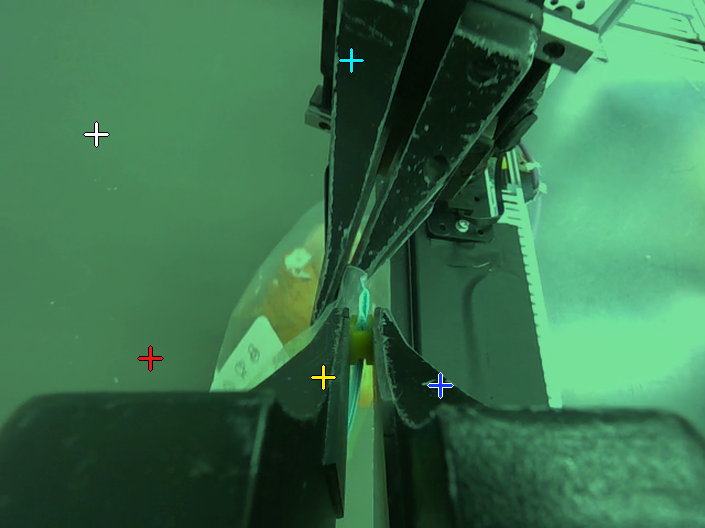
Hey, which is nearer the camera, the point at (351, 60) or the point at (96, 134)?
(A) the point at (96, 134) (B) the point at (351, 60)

(B) the point at (351, 60)

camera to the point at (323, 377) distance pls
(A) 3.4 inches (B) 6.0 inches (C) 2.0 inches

(A) 3.4 inches

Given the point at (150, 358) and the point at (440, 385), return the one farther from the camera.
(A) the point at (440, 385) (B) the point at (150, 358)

(B) the point at (150, 358)

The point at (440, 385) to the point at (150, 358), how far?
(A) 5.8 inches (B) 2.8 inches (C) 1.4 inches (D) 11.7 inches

(D) 11.7 inches

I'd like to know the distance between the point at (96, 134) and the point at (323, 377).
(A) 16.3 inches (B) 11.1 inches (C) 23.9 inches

(A) 16.3 inches

